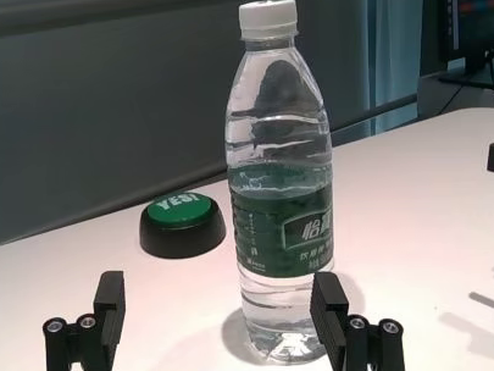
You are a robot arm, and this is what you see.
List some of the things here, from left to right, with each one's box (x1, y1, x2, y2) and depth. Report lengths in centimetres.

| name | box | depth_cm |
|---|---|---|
| green push button | [146, 193, 212, 227] | 46.0 |
| clear plastic water bottle | [226, 0, 333, 364] | 27.2 |

